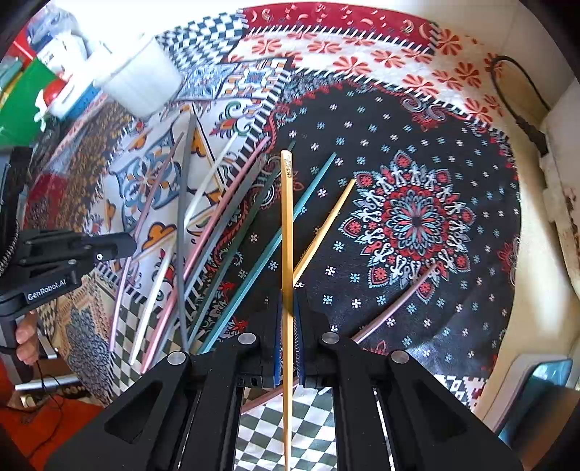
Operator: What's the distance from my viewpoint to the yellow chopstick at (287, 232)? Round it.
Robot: about 12 centimetres
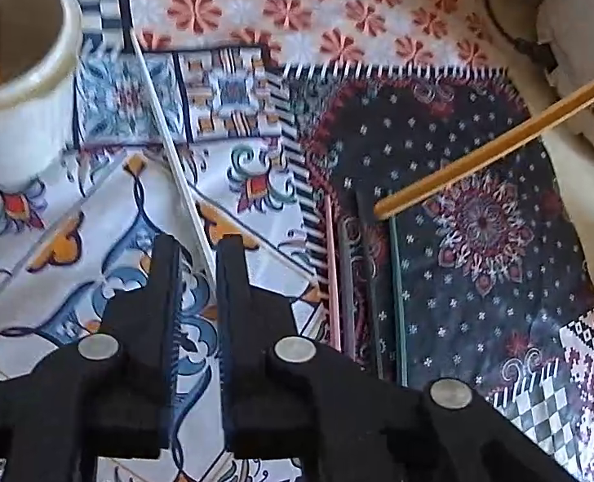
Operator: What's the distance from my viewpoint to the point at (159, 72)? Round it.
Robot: about 30 centimetres
